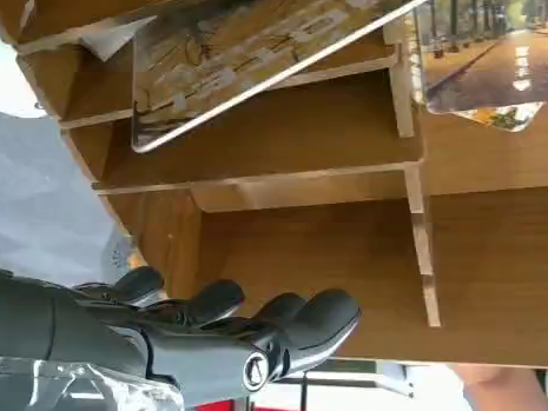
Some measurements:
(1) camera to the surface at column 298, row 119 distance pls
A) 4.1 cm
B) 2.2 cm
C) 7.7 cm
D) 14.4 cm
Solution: D)
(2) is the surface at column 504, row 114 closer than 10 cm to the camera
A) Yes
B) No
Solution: B)
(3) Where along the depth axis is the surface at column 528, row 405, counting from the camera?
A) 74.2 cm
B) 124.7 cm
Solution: A)
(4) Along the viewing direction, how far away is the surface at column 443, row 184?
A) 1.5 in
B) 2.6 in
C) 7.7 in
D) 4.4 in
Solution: C)
